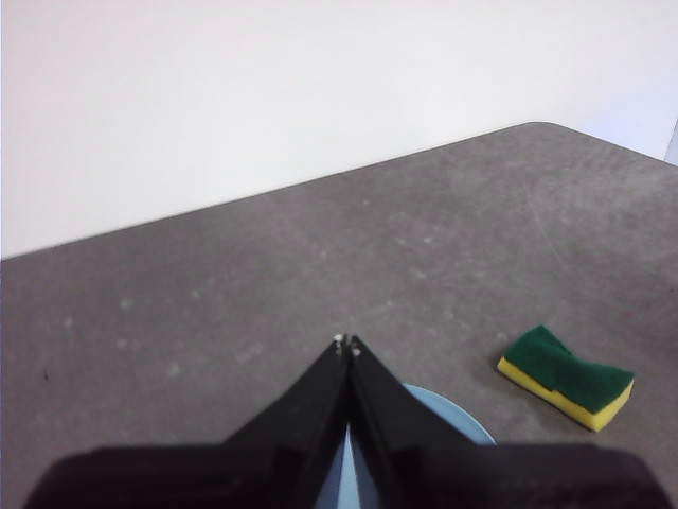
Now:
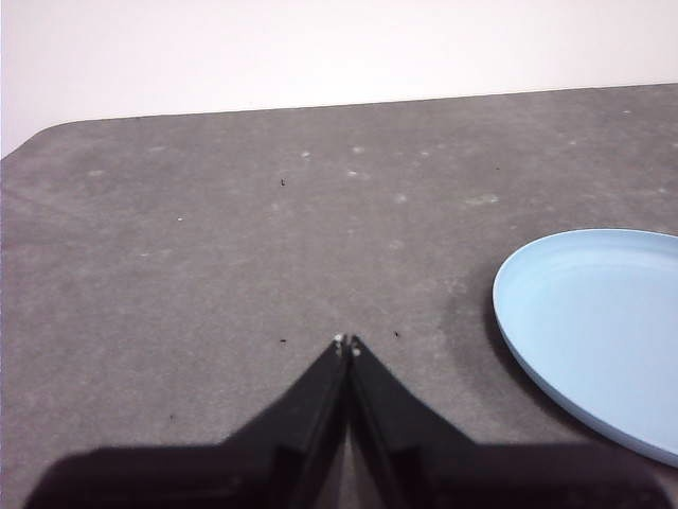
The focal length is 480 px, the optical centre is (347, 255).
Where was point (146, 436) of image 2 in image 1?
out of view
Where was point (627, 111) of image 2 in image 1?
[366, 203]
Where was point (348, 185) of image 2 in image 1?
[120, 363]
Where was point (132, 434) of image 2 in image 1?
out of view
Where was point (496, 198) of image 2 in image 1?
[262, 347]
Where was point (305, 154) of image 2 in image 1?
[70, 324]
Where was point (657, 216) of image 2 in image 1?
[386, 336]
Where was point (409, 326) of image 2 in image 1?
out of view
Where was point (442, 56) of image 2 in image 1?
[198, 174]
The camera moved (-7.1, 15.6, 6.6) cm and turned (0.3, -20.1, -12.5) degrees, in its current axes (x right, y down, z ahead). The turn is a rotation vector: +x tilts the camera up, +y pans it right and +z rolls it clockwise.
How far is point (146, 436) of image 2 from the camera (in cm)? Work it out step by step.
Same point in image 1: out of view, so can't triangulate
Estimated depth ≈ 24.7 cm
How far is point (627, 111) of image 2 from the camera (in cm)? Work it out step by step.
Same point in image 1: (366, 203)
Lens distortion: small
With the camera's turn undone = (366, 203) rotated by (-0.3, 20.1, 12.5) degrees = (555, 227)
Shift in y = 227 − 111 = 116 px
Pixels from centre = 227 − 255 = -28 px
Depth = (focal length × move down − pixels from centre × move ahead) / shift = (480 × 15.6 − (-28) × 6.6) / 116 = (7488 − (-184.8)) / 116 = 7672.8 / 116 = 66.1 cm
